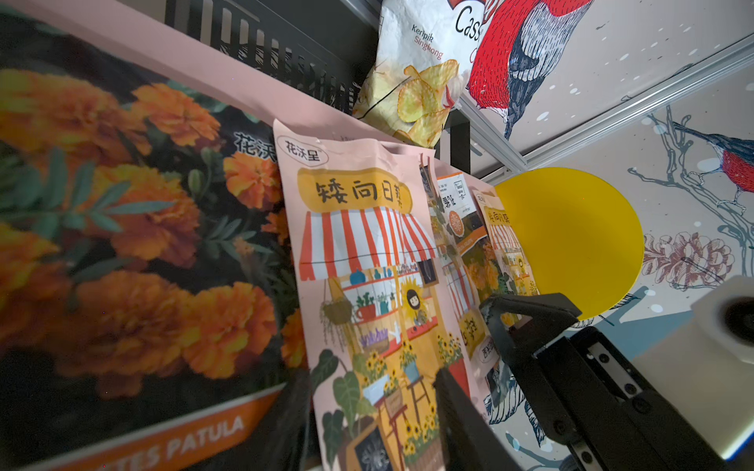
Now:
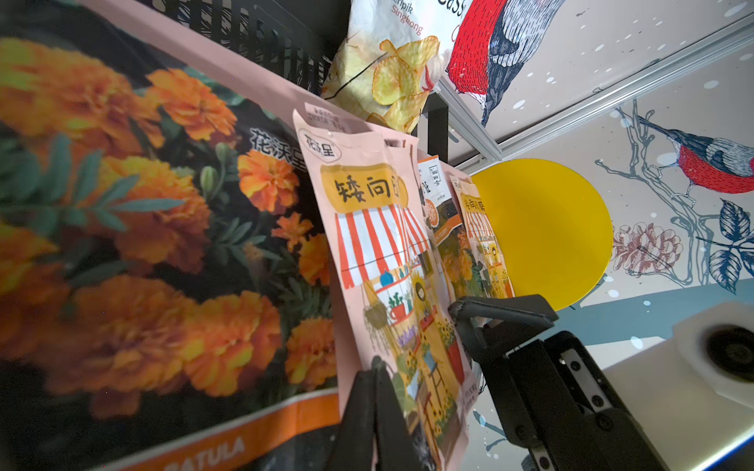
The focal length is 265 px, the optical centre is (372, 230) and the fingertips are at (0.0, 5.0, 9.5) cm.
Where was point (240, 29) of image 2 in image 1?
[285, 65]
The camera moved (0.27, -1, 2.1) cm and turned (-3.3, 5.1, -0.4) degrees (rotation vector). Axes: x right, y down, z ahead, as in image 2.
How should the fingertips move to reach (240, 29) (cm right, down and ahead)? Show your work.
In image 1: (285, 65)
Lens distortion: small
Without the rotation = (285, 65) rotated by (3.3, -5.1, 0.4) degrees = (255, 36)
Parallax in x = 255 - 240 = 15 px
Pixels from centre = 255 - 372 = -117 px
Depth = (focal length * move right - pixels from centre * move ahead) / parallax = (265 * 0.27 - (-117) * 2.1) / 15 = (71.55 - (-245.7)) / 15 = 317.25 / 15 = 21.1 cm
Right of the camera ~ -10.5 cm
Down from the camera ~ -14.9 cm
From the fingertips = (right, down, depth) - fingertips = (-10.5, -14.9, 21.1) - (0.0, 5.0, 9.5) = (-10.5, -19.9, 11.6) cm
Between the fingers? no
